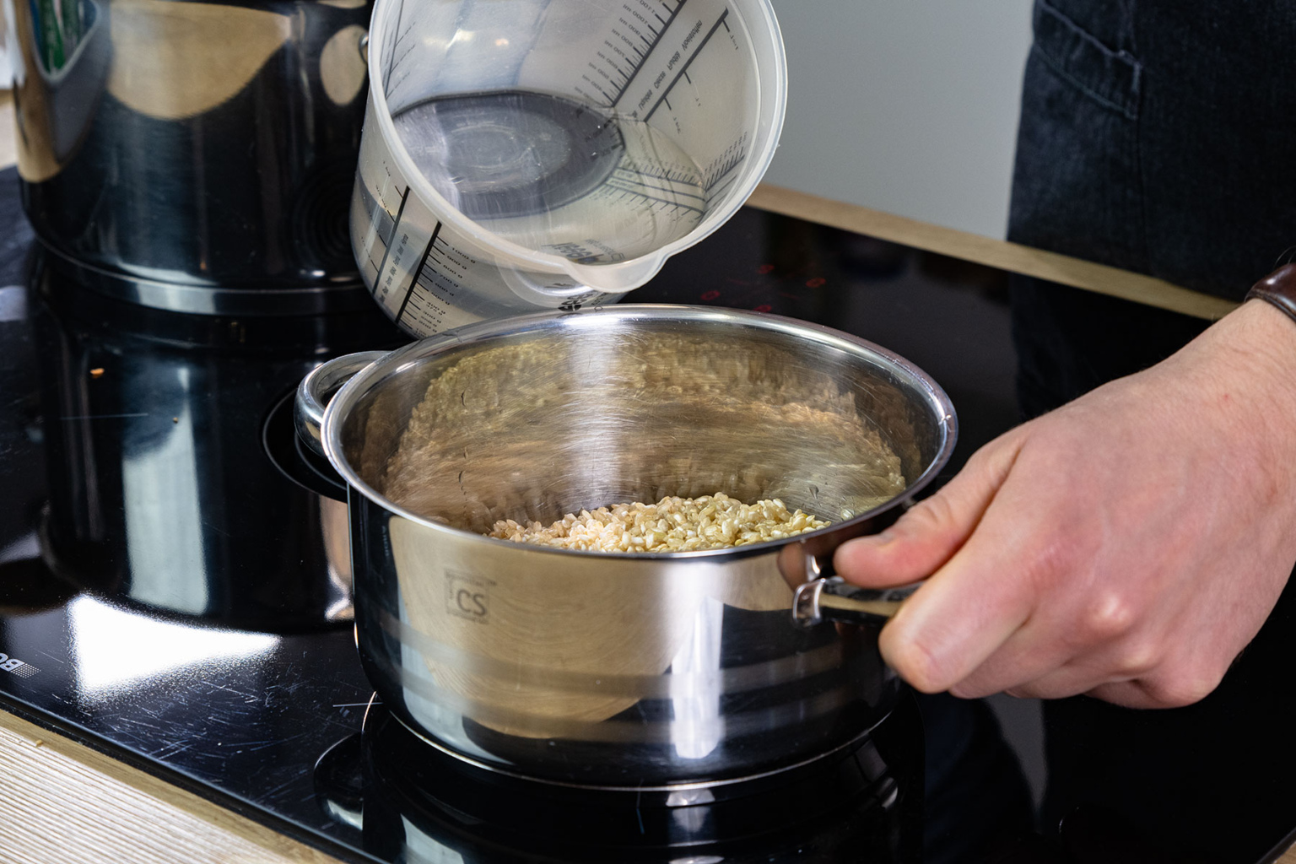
Before I go further, how long is the pot rim located at x=626, y=314?
A) 18.7 centimetres
B) 32.6 centimetres
C) 99.5 centimetres
D) 57.0 centimetres
-> A)
quick check: the stainless steel pot located at x=614, y=612 or the pot rim located at x=626, y=314 closer to cam?
A) the pot rim
B) the stainless steel pot
-> B)
